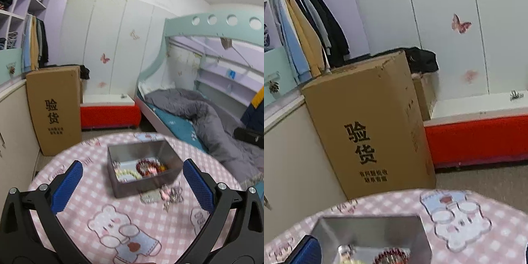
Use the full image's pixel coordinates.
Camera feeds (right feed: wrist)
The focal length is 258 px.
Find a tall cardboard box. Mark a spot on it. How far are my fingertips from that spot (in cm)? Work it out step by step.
Where the fingertips would meet: at (425, 237), depth ≈ 12.9 cm
Tall cardboard box: at (374, 128), depth ≈ 111.3 cm
Ahead = object depth - fingertip depth = 111.3 - 12.9 = 98.4 cm
Right of the fingertips ≈ -21.5 cm
Down from the fingertips ≈ -20.2 cm
Straight-line distance = sqrt(ahead^2 + right^2 + down^2) = sqrt(98.4^2 + (-21.5)^2 + (-20.2)^2) = 102.7 cm
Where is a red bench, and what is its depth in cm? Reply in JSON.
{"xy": [490, 137], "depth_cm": 142.1}
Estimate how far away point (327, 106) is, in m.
1.075
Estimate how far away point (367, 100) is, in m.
1.034
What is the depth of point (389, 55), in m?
1.147
